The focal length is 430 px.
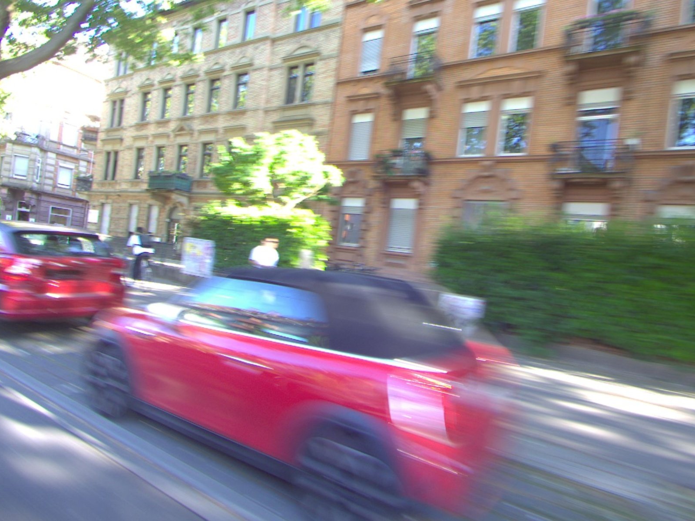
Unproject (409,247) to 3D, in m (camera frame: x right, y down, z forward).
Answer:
(2.55, -0.51, 17.38)

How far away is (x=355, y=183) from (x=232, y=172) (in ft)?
24.8

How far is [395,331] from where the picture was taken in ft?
8.56

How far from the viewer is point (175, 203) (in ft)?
84.8

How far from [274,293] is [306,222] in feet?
29.8

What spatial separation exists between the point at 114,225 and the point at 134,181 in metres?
3.77

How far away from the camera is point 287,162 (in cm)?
1287

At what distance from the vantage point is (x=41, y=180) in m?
41.8

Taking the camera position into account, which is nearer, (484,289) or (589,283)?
(589,283)

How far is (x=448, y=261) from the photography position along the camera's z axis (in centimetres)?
945

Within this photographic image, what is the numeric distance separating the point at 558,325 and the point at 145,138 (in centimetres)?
2762

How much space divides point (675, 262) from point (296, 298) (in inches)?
294

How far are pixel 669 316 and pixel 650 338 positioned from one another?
48cm

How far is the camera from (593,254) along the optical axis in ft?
25.5

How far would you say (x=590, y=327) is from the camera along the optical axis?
7627mm

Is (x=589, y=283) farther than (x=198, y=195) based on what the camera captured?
No

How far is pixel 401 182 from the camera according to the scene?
17.0 m

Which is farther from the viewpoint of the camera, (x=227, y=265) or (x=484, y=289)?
(x=227, y=265)

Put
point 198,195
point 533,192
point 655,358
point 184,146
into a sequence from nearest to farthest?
point 655,358 < point 533,192 < point 198,195 < point 184,146

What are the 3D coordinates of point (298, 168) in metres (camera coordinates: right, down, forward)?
(-1.49, -2.71, 13.38)

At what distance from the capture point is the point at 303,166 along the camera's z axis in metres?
14.1

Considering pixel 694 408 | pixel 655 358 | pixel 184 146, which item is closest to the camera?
pixel 694 408

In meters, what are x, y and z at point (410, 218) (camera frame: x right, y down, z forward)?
(2.58, -1.65, 17.41)
